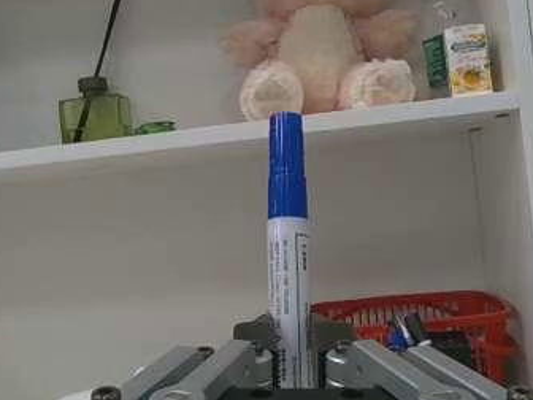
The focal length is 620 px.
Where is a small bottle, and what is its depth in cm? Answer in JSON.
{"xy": [107, 119], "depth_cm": 84.2}
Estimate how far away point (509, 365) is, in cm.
72.3
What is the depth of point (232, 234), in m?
0.858
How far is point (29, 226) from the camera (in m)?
0.895
